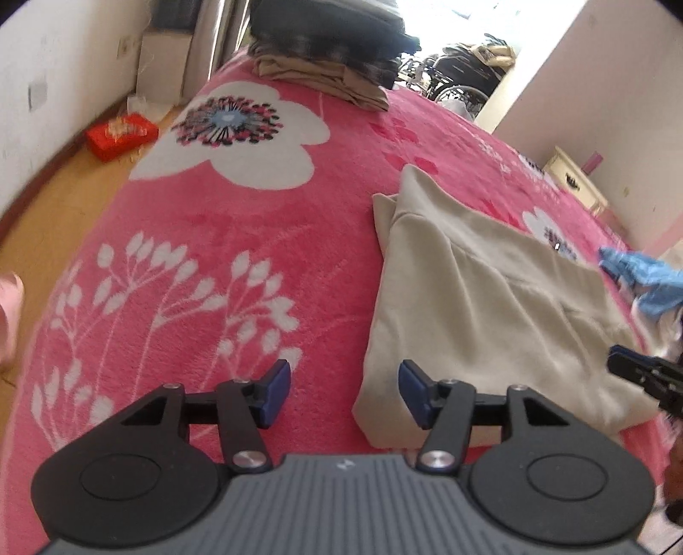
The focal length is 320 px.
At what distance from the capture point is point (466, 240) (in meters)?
0.26

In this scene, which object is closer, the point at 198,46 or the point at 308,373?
the point at 308,373

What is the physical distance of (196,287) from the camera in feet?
0.57

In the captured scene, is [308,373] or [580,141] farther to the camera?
[580,141]

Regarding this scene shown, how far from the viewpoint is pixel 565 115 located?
1.36 m

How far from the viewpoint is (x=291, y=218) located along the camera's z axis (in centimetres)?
23.7

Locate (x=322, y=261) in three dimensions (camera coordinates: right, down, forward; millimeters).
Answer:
(-15, -22, 223)

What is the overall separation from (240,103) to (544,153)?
6.406 ft

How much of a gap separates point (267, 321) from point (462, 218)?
0.22m

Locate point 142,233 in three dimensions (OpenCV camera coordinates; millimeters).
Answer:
(-135, -39, 181)

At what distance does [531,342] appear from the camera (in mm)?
217

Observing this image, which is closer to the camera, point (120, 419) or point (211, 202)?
point (120, 419)

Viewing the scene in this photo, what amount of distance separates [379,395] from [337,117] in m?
0.37

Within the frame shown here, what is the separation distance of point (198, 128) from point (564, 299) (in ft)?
1.42

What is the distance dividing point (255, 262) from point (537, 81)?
6.493ft

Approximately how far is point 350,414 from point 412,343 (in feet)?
0.18

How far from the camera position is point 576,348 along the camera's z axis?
24.0 cm

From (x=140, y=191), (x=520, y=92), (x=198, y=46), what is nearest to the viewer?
(x=140, y=191)

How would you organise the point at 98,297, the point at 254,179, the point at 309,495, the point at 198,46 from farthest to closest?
the point at 198,46, the point at 254,179, the point at 98,297, the point at 309,495

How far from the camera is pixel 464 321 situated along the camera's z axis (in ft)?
0.68

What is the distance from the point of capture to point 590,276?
0.35 metres

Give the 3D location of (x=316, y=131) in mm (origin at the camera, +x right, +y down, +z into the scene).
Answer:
(-32, -185, 336)

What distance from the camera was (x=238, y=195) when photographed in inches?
9.06
